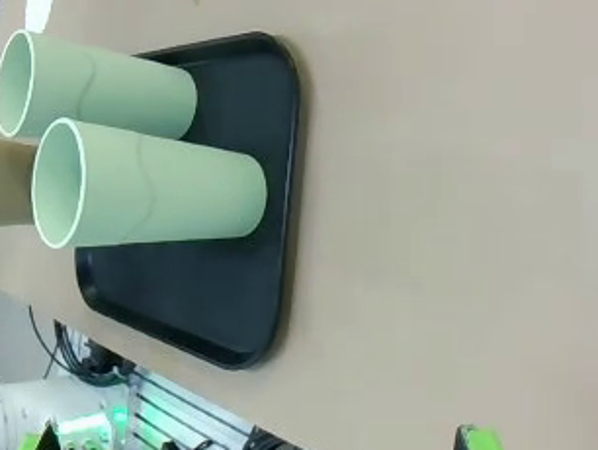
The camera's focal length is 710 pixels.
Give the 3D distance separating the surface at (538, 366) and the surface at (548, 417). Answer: approximately 2.9 centimeters
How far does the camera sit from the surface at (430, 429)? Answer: approximately 41.9 centimeters
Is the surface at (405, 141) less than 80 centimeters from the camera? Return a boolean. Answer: true
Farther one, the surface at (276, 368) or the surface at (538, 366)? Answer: the surface at (276, 368)
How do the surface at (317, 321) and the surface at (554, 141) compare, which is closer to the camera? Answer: the surface at (554, 141)
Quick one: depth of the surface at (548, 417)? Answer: approximately 36.2 centimeters
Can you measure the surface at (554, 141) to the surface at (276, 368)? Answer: approximately 27.1 centimeters
